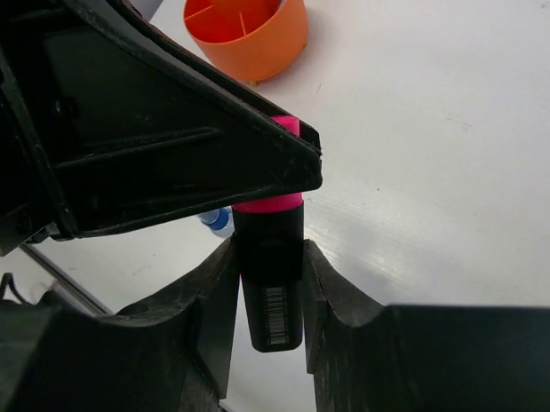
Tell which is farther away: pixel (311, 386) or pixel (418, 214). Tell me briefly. For pixel (311, 386) versus pixel (418, 214), the deeper object is pixel (418, 214).
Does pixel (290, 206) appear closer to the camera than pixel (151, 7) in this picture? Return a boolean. true
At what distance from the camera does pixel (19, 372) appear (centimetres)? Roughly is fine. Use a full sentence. As far as I can tell, pixel (19, 372) is 3 centimeters from the camera.
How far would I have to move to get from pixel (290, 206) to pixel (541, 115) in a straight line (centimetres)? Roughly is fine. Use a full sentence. A straight line from pixel (290, 206) to pixel (541, 115) would be 35 centimeters long.
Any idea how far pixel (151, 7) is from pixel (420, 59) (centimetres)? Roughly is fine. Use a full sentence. In the real scene, pixel (151, 7) and pixel (420, 59) are separated by 51 centimeters, point to point.
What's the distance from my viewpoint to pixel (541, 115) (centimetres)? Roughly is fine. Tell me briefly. The range from the camera to pixel (541, 115) is 34 centimeters.
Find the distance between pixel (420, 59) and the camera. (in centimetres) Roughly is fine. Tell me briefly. Pixel (420, 59) sits 41 centimeters from the camera.
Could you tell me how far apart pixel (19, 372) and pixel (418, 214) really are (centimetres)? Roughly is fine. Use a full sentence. The segment joining pixel (19, 372) and pixel (418, 214) has a length of 37 centimeters.
